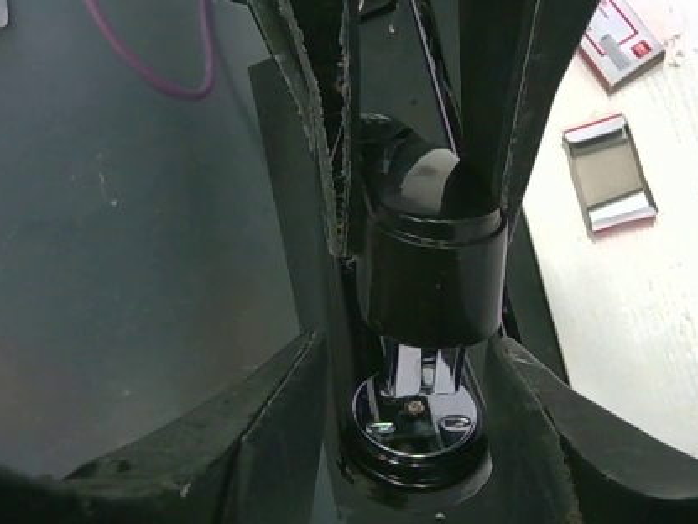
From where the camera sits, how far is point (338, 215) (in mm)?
137

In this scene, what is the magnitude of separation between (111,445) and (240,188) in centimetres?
21.2

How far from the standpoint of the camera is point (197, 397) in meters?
0.48

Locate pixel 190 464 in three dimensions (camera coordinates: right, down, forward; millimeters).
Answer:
(-18, 23, 78)

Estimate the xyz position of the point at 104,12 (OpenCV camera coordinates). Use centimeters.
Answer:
(-20.5, -21.1, 58.2)

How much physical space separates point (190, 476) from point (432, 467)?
3.75 inches

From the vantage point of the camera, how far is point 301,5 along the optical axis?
11.1cm

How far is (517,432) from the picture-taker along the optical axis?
10.3cm

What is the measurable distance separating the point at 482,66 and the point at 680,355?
0.30m

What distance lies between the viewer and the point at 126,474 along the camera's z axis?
73 mm

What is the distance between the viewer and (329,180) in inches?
5.22

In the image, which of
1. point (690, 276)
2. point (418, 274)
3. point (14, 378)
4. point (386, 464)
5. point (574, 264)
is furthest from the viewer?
point (14, 378)

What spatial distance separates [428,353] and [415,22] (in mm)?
386

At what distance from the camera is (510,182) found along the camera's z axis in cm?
13.3

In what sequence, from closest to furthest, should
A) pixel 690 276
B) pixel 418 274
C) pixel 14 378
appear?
pixel 418 274, pixel 690 276, pixel 14 378

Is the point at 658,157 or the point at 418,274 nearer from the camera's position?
the point at 418,274

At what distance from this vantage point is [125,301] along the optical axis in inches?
20.53

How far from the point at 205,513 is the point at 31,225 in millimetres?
563

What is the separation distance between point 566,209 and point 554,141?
0.05 m

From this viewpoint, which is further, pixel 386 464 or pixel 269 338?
pixel 269 338

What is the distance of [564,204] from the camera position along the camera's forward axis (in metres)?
0.41

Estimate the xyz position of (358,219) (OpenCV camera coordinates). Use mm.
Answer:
(2, -9, 137)
